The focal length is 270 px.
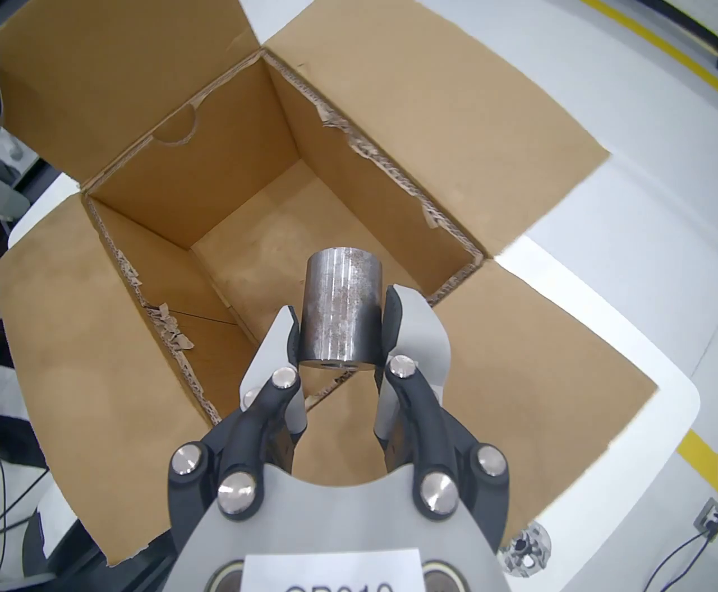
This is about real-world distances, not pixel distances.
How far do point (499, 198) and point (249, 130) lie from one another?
0.281 metres

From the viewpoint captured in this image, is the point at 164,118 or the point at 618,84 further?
the point at 618,84

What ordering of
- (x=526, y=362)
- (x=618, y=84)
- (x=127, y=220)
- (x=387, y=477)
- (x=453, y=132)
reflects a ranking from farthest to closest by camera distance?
(x=618, y=84)
(x=127, y=220)
(x=453, y=132)
(x=526, y=362)
(x=387, y=477)

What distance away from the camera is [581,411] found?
14.9 cm

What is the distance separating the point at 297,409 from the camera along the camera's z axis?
9.1cm

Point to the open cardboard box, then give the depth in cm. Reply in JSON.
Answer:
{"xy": [223, 140], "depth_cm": 29.6}

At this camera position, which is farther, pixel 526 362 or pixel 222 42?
pixel 222 42

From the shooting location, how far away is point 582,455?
0.465ft

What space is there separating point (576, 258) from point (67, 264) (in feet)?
1.855

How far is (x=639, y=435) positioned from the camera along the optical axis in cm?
29.3

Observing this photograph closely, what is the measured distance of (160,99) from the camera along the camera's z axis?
23.4 cm

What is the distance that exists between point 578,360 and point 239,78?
0.376 metres

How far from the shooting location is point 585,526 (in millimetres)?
284

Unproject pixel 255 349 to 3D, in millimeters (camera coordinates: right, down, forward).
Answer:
(-124, 66, 356)

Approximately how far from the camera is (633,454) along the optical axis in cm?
29.0

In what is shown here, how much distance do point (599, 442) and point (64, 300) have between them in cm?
40.2

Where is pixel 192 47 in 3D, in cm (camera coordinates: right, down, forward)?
(-13.8, -22.2, 21.6)

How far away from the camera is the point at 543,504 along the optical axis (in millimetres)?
138

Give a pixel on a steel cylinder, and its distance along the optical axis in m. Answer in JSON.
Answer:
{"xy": [344, 280], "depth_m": 0.112}
